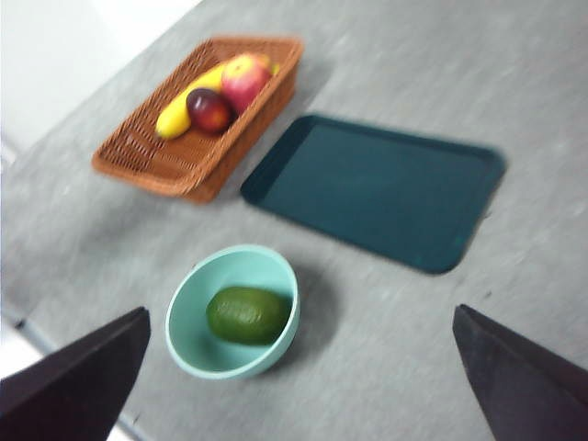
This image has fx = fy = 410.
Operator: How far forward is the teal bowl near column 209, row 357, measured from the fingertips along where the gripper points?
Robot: 18.4 centimeters
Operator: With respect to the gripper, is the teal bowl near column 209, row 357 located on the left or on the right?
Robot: left
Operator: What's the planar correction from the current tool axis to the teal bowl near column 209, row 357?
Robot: 8.0 centimeters to the left, 16.7 centimeters down
